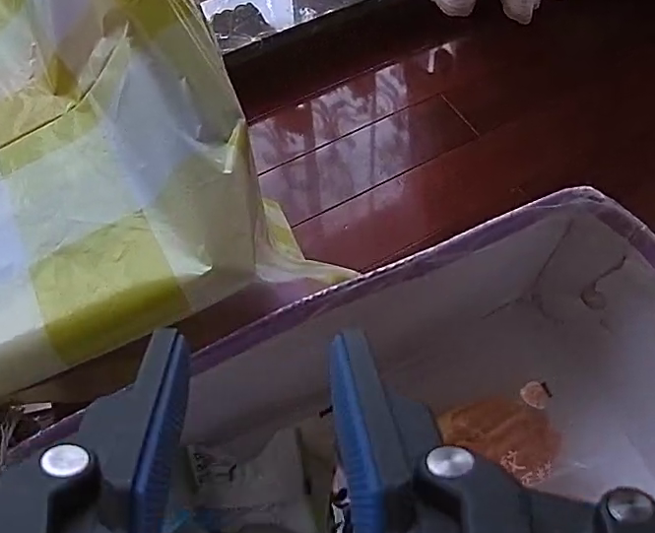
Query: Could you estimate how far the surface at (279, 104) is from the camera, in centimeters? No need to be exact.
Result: 114
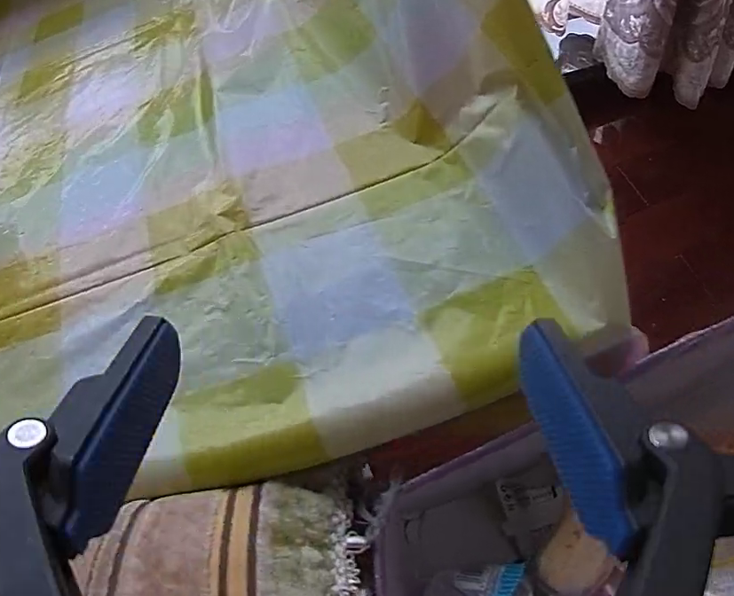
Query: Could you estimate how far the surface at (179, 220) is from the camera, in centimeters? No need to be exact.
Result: 28
